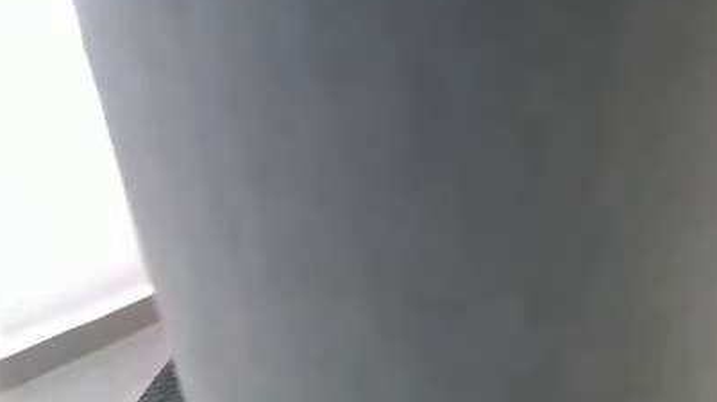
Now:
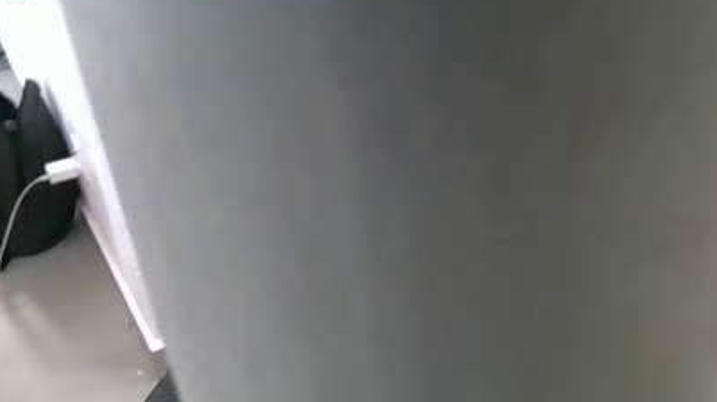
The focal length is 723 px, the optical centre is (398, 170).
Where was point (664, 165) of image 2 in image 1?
out of view
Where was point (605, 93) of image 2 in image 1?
out of view
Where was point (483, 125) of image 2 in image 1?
out of view
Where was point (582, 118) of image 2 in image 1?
out of view
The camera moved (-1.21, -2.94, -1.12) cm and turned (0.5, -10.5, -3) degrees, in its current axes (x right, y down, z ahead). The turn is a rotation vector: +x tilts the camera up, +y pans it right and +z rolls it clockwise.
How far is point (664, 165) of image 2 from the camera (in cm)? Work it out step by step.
Same point in image 1: out of view, so can't triangulate
Estimated depth ~ 4.8 cm
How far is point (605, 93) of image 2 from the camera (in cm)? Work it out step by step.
Same point in image 1: out of view, so can't triangulate
Estimated depth ~ 4.6 cm
